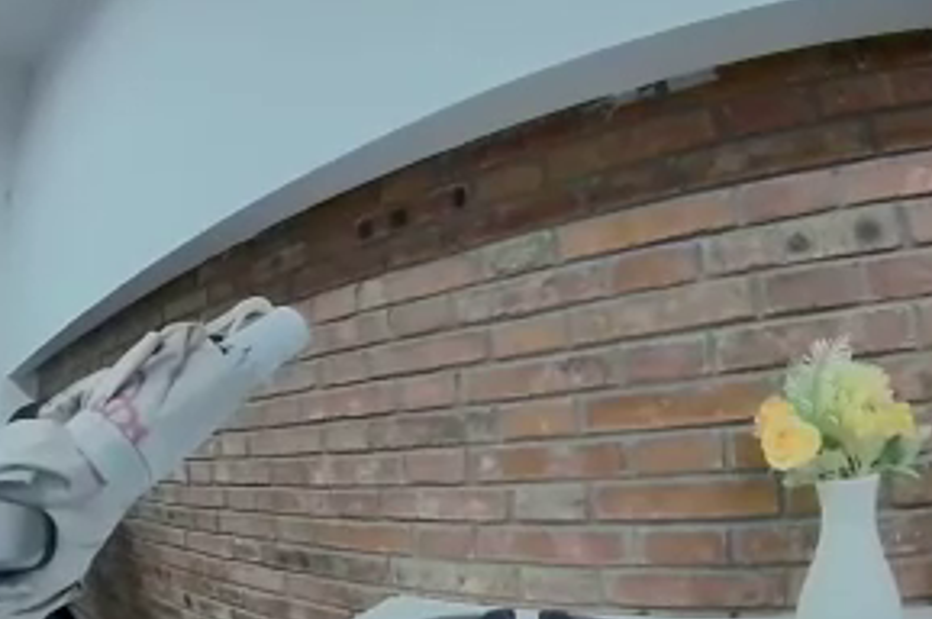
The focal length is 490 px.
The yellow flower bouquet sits 36.7 cm from the camera.
